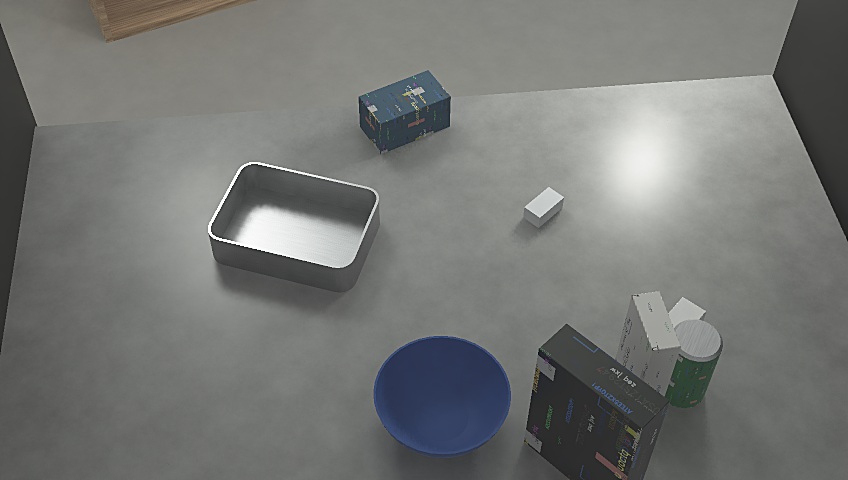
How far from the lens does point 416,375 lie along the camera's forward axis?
1.521 m

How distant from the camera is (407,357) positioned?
59.38 inches

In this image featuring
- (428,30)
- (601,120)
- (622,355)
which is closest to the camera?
(622,355)

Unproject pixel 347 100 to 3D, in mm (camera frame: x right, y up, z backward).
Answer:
(-191, 348, -2797)

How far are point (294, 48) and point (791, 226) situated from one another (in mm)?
1571

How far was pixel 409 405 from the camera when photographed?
4.948 ft

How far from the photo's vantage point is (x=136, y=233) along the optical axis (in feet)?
5.585

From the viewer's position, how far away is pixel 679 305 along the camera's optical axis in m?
1.591

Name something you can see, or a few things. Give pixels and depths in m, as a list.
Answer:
- box [649,341]: 1.358 m
- bowl [442,396]: 1.520 m

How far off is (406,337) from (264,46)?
1533 millimetres

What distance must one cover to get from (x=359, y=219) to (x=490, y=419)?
0.407 m

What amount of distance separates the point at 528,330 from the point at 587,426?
0.926 ft

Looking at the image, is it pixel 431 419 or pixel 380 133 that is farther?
pixel 380 133

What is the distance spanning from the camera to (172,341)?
157.8 cm

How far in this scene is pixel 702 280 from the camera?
1.656m

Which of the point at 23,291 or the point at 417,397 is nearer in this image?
the point at 417,397

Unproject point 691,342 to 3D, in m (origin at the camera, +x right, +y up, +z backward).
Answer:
(0.343, -0.131, -1.438)

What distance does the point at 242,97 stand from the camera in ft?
9.186
